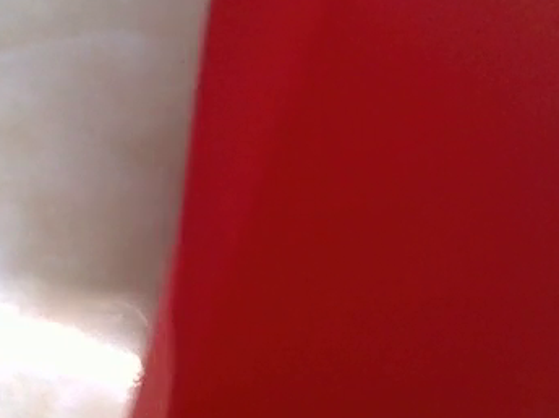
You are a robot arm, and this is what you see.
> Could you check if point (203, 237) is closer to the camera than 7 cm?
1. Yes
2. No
2. No
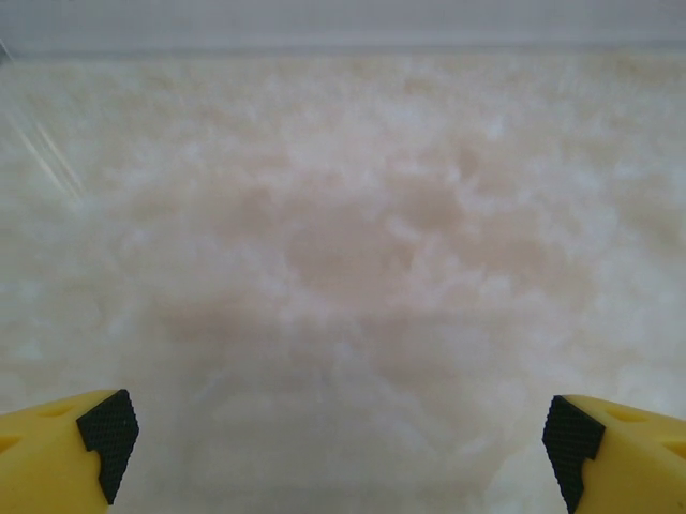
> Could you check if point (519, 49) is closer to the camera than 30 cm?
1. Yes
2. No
2. No
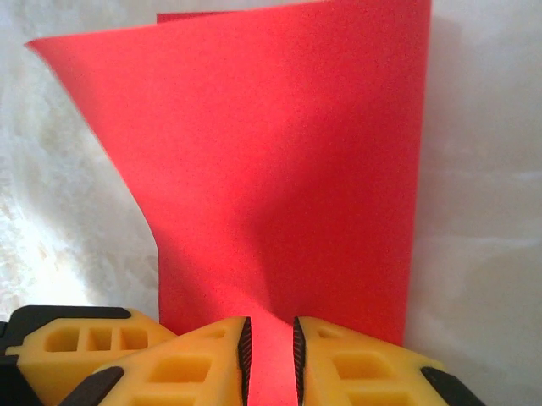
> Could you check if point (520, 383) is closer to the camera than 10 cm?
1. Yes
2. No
1. Yes
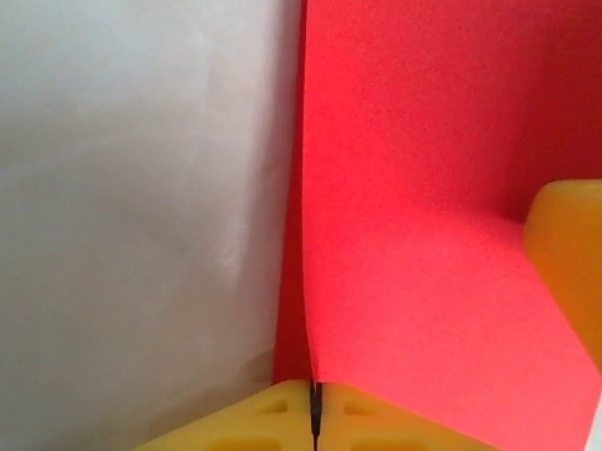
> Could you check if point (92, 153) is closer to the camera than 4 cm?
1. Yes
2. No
2. No
